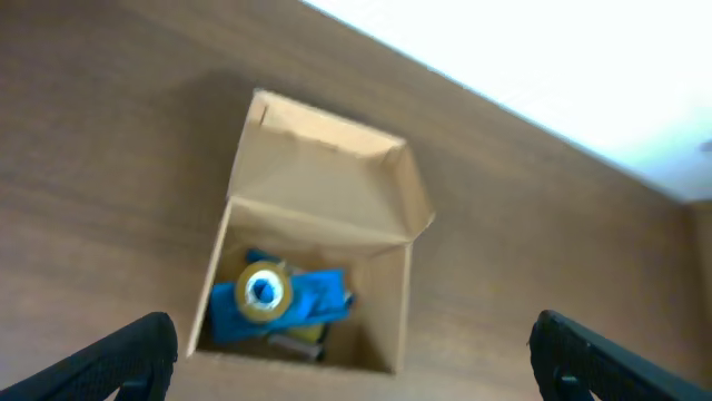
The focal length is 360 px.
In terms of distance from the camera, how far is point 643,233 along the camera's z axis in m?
0.733

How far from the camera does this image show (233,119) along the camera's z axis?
453 mm

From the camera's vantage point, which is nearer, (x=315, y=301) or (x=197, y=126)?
(x=315, y=301)

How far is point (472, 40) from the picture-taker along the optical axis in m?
0.559

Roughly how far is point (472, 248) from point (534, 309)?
0.142m

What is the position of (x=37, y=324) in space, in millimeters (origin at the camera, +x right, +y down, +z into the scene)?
(-290, 112, 324)

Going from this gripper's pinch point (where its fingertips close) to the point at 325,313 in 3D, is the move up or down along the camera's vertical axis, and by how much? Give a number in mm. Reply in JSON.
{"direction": "down", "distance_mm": 90}

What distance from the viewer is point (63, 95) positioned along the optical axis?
15.14 inches

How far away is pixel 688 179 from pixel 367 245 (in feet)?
2.575

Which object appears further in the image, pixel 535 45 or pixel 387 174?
pixel 535 45

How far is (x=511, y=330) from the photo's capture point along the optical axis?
0.530 meters

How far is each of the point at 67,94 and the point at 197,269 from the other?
0.773ft

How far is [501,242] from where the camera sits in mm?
571

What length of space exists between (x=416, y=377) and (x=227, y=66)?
0.466 metres

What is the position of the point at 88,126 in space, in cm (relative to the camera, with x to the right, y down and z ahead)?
(-29.0, -8.1, 38.6)

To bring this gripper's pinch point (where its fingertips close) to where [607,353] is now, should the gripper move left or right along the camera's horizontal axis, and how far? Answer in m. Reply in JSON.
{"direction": "right", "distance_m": 0.049}

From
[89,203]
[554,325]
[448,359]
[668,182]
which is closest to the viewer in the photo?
[554,325]

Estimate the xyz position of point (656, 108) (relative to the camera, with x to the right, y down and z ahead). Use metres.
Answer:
(0.509, -0.157, 0.607)

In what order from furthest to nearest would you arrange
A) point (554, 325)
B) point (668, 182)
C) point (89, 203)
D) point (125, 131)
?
point (668, 182)
point (125, 131)
point (89, 203)
point (554, 325)

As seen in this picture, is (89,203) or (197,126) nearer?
(89,203)

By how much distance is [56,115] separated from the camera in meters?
0.376

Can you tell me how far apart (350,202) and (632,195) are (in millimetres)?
693

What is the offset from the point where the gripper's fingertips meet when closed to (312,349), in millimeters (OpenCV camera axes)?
(-49, 130, 305)

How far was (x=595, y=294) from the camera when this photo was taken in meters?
0.625

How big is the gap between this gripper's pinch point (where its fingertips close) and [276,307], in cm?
27.6

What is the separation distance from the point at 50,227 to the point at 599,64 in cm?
74.0

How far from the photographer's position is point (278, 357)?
392mm
